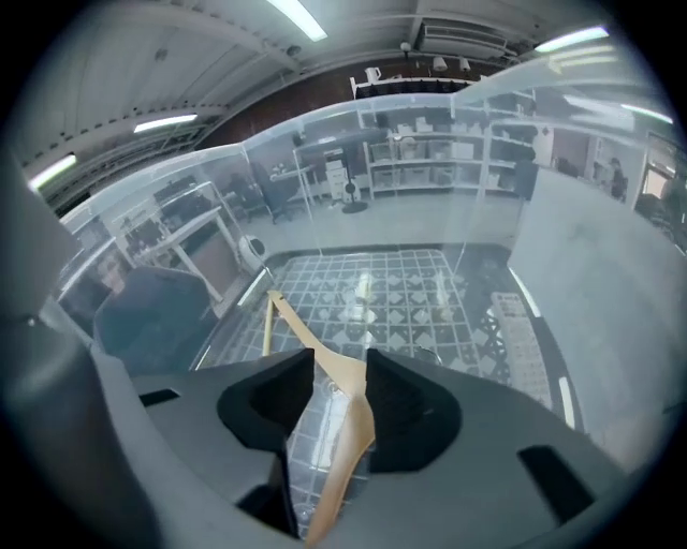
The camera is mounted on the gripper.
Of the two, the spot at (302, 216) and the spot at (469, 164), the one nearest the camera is the spot at (469, 164).
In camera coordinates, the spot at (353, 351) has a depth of 20.8 cm.
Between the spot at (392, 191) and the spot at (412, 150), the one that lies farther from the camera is the spot at (392, 191).
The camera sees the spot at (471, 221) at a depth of 20.6 cm.
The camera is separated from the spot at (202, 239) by 21.3 cm.
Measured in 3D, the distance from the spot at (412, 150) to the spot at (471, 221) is 15.0 cm.
